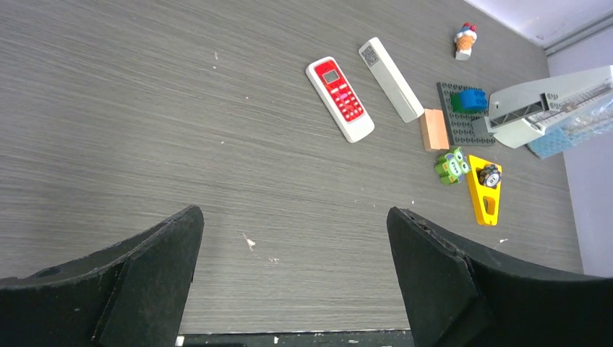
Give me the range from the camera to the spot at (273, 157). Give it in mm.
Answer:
414
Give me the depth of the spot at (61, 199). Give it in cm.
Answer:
30.1
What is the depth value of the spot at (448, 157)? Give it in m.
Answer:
0.546
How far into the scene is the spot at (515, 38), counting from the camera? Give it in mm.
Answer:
802
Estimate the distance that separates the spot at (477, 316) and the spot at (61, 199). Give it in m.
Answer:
0.359
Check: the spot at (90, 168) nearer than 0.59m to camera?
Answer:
yes
